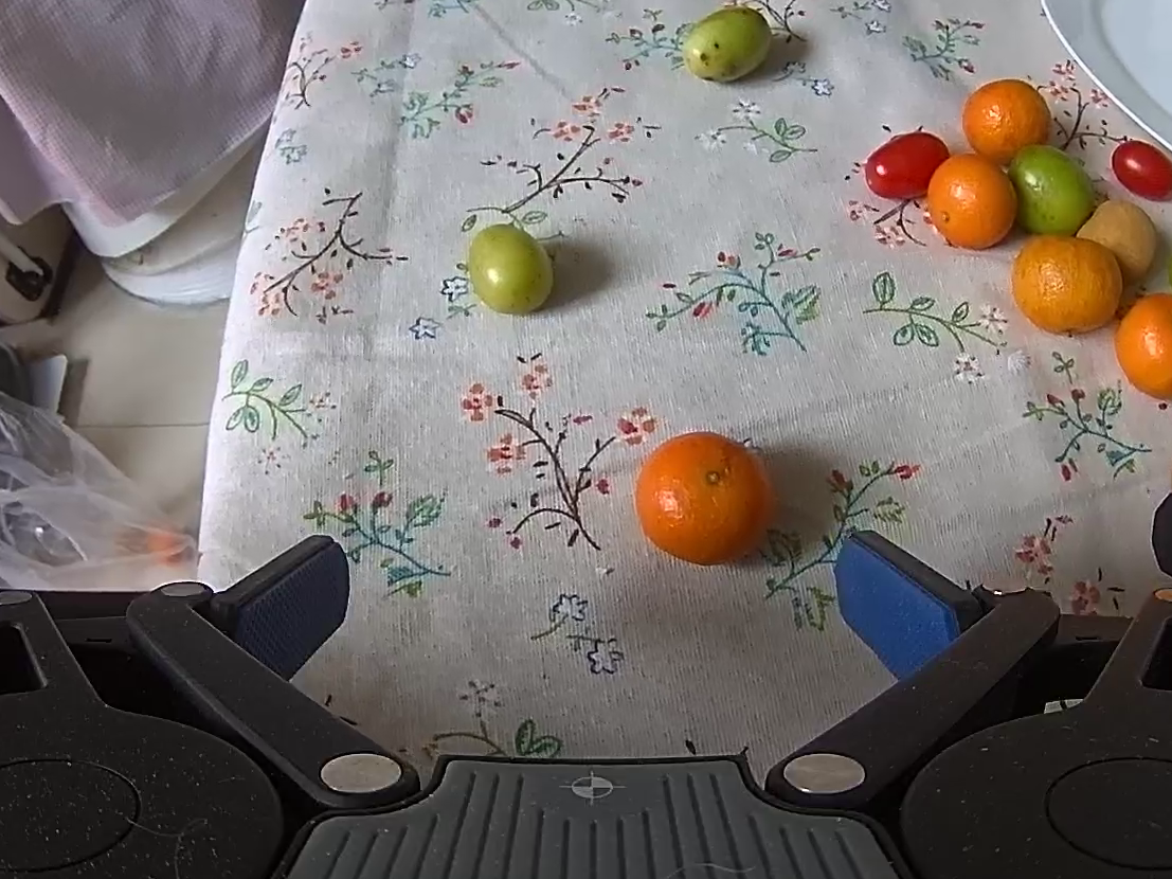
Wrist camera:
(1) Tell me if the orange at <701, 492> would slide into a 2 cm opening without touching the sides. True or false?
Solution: False
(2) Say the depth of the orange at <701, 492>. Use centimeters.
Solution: 17.6 cm
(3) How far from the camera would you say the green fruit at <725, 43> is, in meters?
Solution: 0.266 m
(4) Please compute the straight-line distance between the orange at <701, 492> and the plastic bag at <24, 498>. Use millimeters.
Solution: 426 mm
